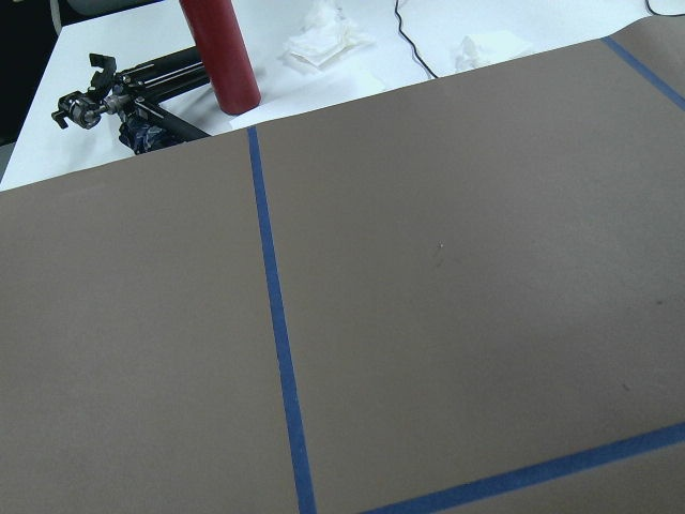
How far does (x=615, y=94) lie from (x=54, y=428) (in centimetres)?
56.2

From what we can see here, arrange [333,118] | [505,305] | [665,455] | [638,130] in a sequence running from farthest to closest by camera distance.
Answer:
[333,118] → [638,130] → [505,305] → [665,455]

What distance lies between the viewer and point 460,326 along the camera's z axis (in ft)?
1.152

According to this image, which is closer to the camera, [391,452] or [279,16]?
[391,452]

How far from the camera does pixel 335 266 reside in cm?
40.3

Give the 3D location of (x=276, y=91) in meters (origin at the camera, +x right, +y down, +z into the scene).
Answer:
(-0.102, -0.259, 0.767)

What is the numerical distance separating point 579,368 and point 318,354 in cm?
17.3

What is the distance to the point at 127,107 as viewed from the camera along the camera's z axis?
0.675 m

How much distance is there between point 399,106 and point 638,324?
0.312 metres

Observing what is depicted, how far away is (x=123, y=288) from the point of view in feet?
1.388

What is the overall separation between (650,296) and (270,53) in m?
0.714

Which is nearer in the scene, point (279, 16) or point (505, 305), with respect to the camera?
point (505, 305)

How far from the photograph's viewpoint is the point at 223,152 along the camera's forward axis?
1.705 ft

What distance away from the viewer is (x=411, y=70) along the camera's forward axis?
754 mm

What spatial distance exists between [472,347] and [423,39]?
24.59 inches

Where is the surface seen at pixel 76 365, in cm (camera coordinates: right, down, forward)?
(-20.4, 8.1, 38.1)

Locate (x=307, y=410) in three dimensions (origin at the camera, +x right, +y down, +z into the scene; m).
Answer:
(-0.023, 0.100, 0.330)

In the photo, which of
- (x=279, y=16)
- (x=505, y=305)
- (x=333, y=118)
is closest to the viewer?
(x=505, y=305)

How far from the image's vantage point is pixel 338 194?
455 millimetres

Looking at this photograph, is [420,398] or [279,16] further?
[279,16]

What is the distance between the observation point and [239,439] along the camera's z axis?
0.325 metres

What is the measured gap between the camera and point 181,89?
2.414 feet

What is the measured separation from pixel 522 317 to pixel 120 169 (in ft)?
1.400
